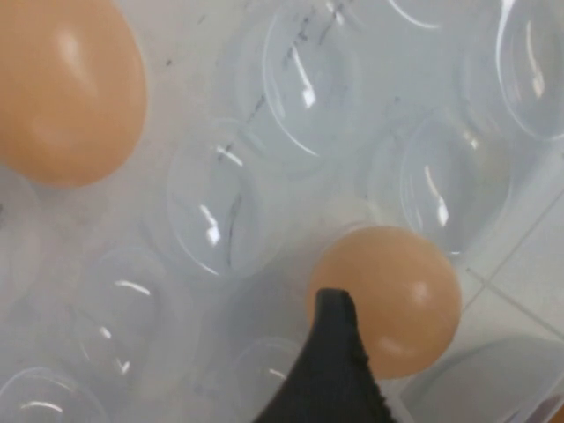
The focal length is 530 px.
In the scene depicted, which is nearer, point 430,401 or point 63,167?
point 63,167

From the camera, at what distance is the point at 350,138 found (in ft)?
0.537

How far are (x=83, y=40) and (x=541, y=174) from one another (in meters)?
0.139

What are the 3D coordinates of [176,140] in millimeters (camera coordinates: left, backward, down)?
(32, -159, -23)

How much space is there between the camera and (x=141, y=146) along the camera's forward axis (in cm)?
15.9

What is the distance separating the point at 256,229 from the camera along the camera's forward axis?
16.7cm

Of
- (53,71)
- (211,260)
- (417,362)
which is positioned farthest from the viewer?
(211,260)

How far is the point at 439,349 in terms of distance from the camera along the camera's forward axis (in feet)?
0.459

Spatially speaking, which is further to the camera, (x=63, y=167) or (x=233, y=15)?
(x=233, y=15)

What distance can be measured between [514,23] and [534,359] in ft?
0.340

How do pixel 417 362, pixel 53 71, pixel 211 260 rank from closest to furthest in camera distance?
pixel 53 71
pixel 417 362
pixel 211 260

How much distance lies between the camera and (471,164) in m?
0.170

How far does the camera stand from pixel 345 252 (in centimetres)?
14.7

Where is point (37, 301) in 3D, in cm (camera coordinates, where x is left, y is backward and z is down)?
(7.6, -16.6, 2.6)

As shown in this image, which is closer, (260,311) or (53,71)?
(53,71)

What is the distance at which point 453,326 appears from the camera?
14.1 centimetres

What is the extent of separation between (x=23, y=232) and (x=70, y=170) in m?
0.047

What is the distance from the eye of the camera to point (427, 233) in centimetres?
17.3

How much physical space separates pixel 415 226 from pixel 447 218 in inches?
0.42

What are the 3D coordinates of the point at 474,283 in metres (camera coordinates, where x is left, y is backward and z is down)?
(-0.063, -0.178, 0.022)

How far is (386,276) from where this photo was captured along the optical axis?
137 mm

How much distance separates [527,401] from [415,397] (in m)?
0.038

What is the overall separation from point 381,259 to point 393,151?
0.042 meters
